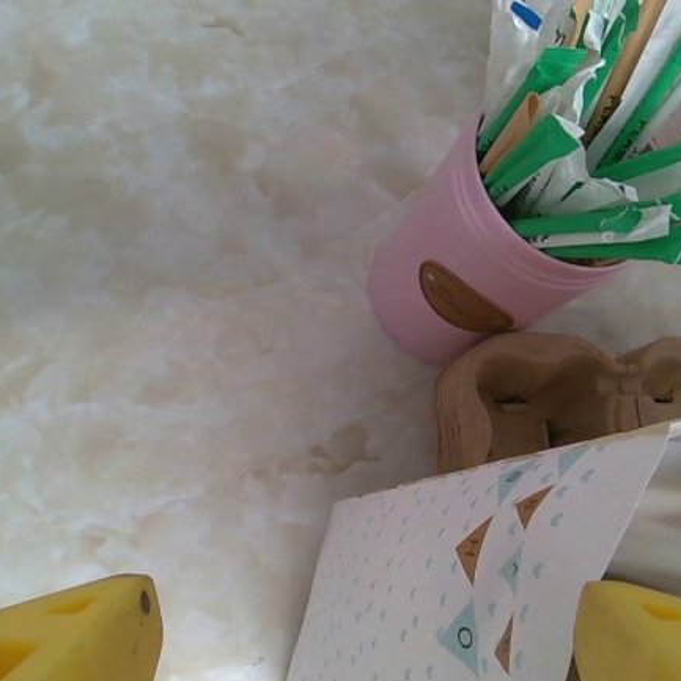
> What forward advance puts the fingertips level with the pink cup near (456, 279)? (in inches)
9.3
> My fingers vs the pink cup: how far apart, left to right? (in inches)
right: 1.8
